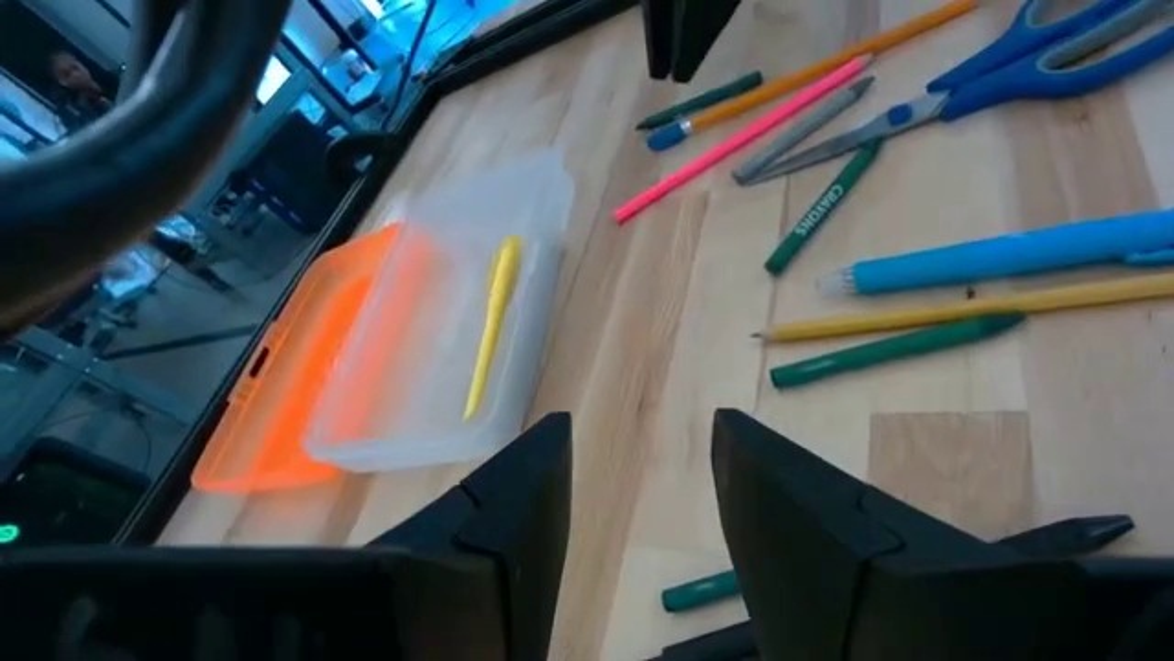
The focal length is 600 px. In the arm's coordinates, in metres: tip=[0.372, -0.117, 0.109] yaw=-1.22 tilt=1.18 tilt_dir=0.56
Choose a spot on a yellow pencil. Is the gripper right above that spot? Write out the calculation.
Yellow pencil: pixel (1143, 287)
Going straight down, the gripper lands at: (801, 634)
Gap right in the picture ≈ 0.130 m
Gap up in the picture ≈ 0.077 m
Picture right, in the arm's axes = (cos(yaw), sin(yaw)) = (cos(-1.22), sin(-1.22)) = (0.344, -0.939)
Picture up, in the arm's axes = (-sin(yaw), cos(yaw)) = (0.939, 0.344)
Move = gap right × picture right + gap up × picture up = 0.130 × (0.344, -0.939) + 0.077 × (0.939, 0.344) = (0.117, -0.096) m
Target = tip + move = (0.372, -0.117) + (0.117, -0.096) = (0.489, -0.213) m
Distance to move = √(0.117² + (-0.096)²) = 0.151 m
Lined up (within 0.02 m)? 0.151 ≥ 0.02, so no
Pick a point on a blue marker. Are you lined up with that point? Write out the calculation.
Blue marker: pixel (1127, 239)
Going straight down, the gripper lands at: (801, 634)
Gap right in the picture ≈ 0.134 m
Gap up in the picture ≈ 0.093 m
Picture right, in the arm's axes = (cos(yaw), sin(yaw)) = (cos(-1.22), sin(-1.22)) = (0.344, -0.939)
Picture up, in the arm's axes = (-sin(yaw), cos(yaw)) = (0.939, 0.344)
Move = gap right × picture right + gap up × picture up = 0.134 × (0.344, -0.939) + 0.093 × (0.939, 0.344) = (0.133, -0.094) m
Target = tip + move = (0.372, -0.117) + (0.133, -0.094) = (0.505, -0.211) m
Distance to move = √(0.133² + (-0.094)²) = 0.163 m
Lined up (within 0.02 m)? 0.163 ≥ 0.02, so no
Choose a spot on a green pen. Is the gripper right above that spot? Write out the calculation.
Green pen: pixel (947, 336)
Going straight down, the gripper lands at: (801, 634)
Gap right in the picture ≈ 0.075 m
Gap up in the picture ≈ 0.083 m
Picture right, in the arm's axes = (cos(yaw), sin(yaw)) = (cos(-1.22), sin(-1.22)) = (0.344, -0.939)
Picture up, in the arm's axes = (-sin(yaw), cos(yaw)) = (0.939, 0.344)
Move = gap right × picture right + gap up × picture up = 0.075 × (0.344, -0.939) + 0.083 × (0.939, 0.344) = (0.104, -0.042) m
Target = tip + move = (0.372, -0.117) + (0.104, -0.042) = (0.476, -0.159) m
Distance to move = √(0.104² + (-0.042)²) = 0.112 m
Lined up (within 0.02 m)? 0.112 ≥ 0.02, so no
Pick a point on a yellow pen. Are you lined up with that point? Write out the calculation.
Yellow pen: pixel (507, 259)
Going straight down, the gripper lands at: (801, 634)
Gap right in the picture ≈ -0.124 m
Gap up in the picture ≈ 0.240 m
Picture right, in the arm's axes = (cos(yaw), sin(yaw)) = (cos(-1.22), sin(-1.22)) = (0.344, -0.939)
Picture up, in the arm's axes = (-sin(yaw), cos(yaw)) = (0.939, 0.344)
Move = gap right × picture right + gap up × picture up = -0.124 × (0.344, -0.939) + 0.240 × (0.939, 0.344) = (0.183, 0.199) m
Target = tip + move = (0.372, -0.117) + (0.183, 0.199) = (0.555, 0.082) m
Distance to move = √(0.183² + 0.199²) = 0.270 m
Lined up (within 0.02 m)? 0.270 ≥ 0.02, so no
